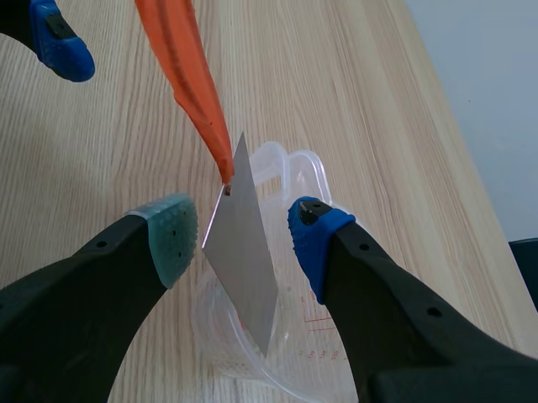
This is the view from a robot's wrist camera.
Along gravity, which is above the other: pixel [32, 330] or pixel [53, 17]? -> Pixel [32, 330]
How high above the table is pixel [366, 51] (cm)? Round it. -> 0 cm
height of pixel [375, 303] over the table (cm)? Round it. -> 16 cm
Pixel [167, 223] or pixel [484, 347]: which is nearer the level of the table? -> Pixel [167, 223]
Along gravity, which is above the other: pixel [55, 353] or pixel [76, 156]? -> Pixel [55, 353]
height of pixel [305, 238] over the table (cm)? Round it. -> 14 cm
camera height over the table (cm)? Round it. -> 21 cm
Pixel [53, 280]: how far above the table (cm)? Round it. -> 14 cm
